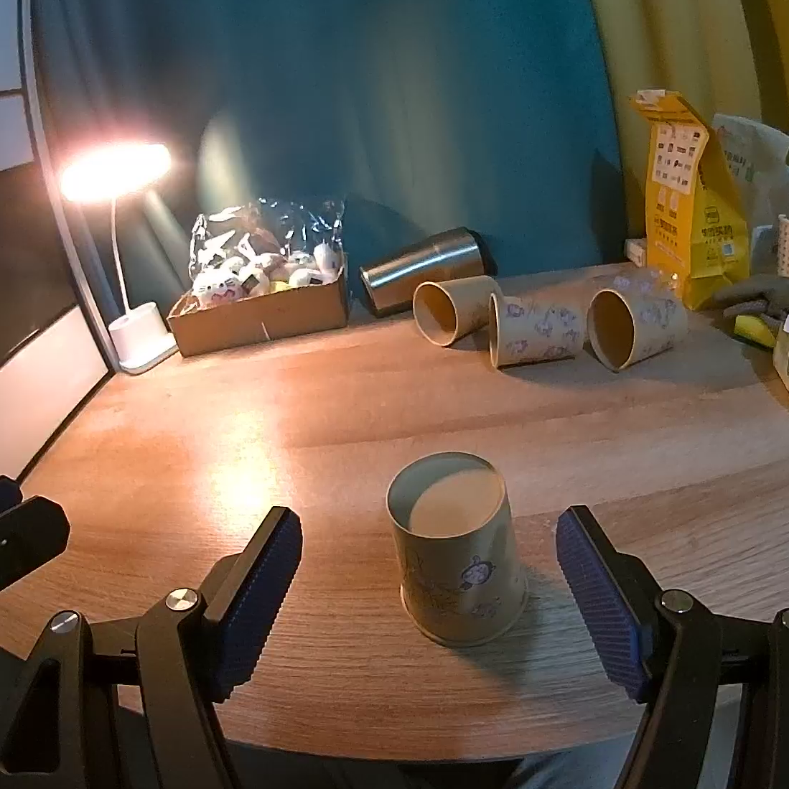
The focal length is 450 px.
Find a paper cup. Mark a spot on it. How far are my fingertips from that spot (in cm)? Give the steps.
Where the fingertips would meet: pixel (432, 518), depth ≈ 12.9 cm
Paper cup: pixel (464, 580), depth ≈ 18.4 cm
Ahead = object depth − fingertip depth = 18.4 − 12.9 = 5.5 cm
Right of the fingertips ≈ 1.5 cm
Down from the fingertips ≈ 4.5 cm
Total distance = √(ahead² + right² + down²) = √(5.5² + 1.5² + 4.5²) = 7.3 cm
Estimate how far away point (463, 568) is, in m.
0.180
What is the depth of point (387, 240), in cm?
64.7
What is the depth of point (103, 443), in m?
0.424
